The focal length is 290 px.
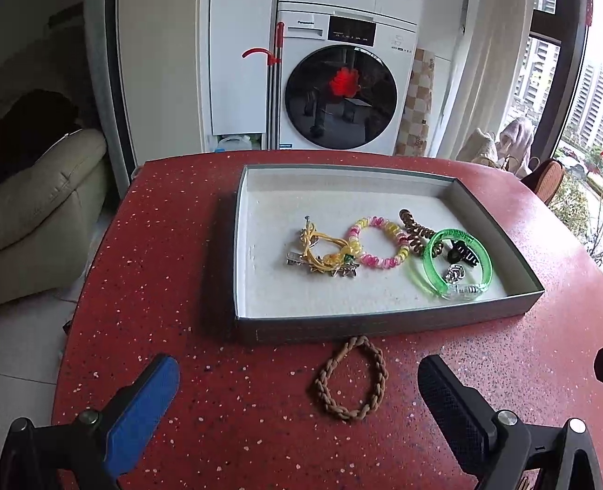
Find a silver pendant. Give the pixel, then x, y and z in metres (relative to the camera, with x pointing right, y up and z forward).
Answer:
(453, 274), at (0.147, -0.026, 0.248)

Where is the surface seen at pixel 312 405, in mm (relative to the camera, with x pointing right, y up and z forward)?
(8, -103, 165)

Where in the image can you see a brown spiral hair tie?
(415,230)

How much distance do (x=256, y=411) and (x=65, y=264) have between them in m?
0.878

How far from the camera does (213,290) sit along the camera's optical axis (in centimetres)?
23.2

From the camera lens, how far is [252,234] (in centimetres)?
28.2

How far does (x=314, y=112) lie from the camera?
3.790 ft

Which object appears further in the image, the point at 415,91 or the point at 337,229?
the point at 415,91

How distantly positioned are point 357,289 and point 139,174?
1.180ft

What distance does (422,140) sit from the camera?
4.394 ft

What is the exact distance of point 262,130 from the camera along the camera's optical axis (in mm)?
1216

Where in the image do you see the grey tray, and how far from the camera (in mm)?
(388, 324), 192 mm

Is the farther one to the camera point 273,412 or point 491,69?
point 491,69

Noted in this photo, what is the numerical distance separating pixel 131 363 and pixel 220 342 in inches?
2.89

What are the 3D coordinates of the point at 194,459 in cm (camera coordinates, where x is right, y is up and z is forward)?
(-6.6, -12.9, 13.1)

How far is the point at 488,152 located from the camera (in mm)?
768

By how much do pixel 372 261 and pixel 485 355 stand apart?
0.441ft

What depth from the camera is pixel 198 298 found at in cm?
22.4

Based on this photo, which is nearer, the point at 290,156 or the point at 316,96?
the point at 290,156

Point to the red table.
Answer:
[527,351]

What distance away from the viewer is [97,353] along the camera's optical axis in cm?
17.4

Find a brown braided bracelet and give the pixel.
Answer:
(351, 379)
